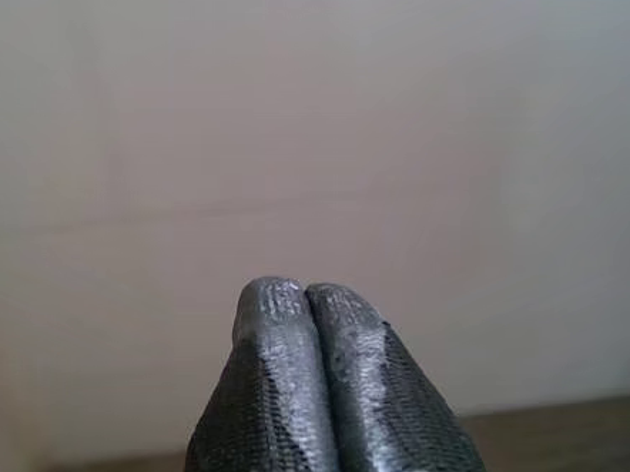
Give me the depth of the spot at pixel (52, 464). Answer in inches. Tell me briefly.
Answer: The spot at pixel (52, 464) sits 32.2 in from the camera.
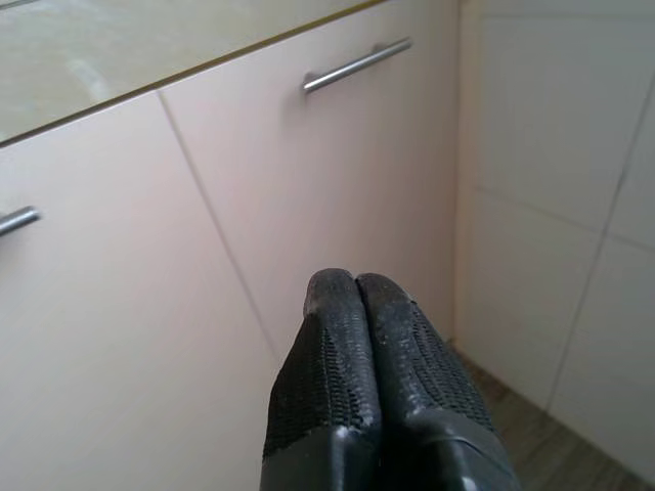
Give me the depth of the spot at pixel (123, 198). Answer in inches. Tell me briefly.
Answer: The spot at pixel (123, 198) sits 13.9 in from the camera.
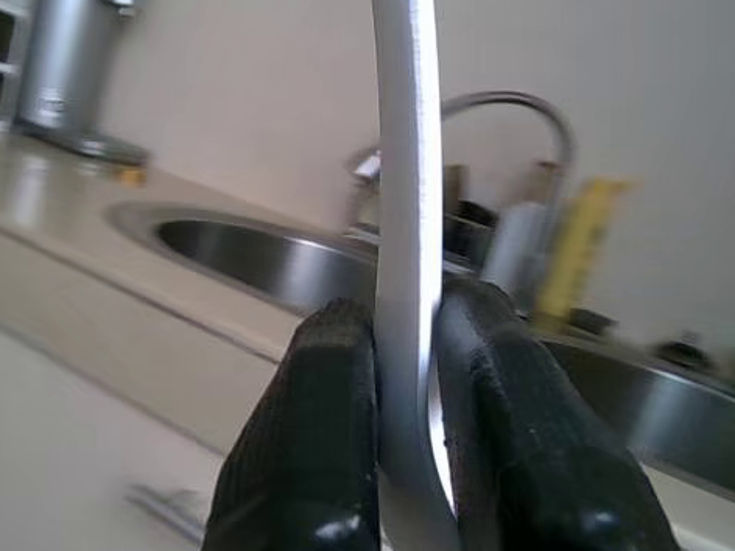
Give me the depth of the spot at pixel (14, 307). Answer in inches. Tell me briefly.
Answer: The spot at pixel (14, 307) sits 18.1 in from the camera.
